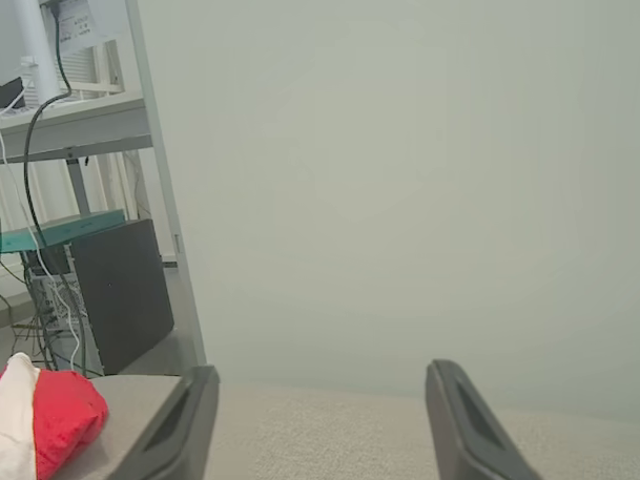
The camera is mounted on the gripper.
Q1. i need the depth for point (x=95, y=271)
[m]
A1. 1.611 metres

Q2. Point (x=528, y=148) and point (x=214, y=159): which one is nearer to the camera?
A2. Point (x=528, y=148)

Q3. Point (x=58, y=270) or point (x=159, y=271), which one's closer?
A3. Point (x=58, y=270)

Q4. Measure point (x=214, y=159) to point (x=95, y=271), straight line. [m]
A4. 0.922 metres

Q5. Compared with point (x=328, y=439), is point (x=450, y=301) closer to the camera? Return a boolean.
A5. False

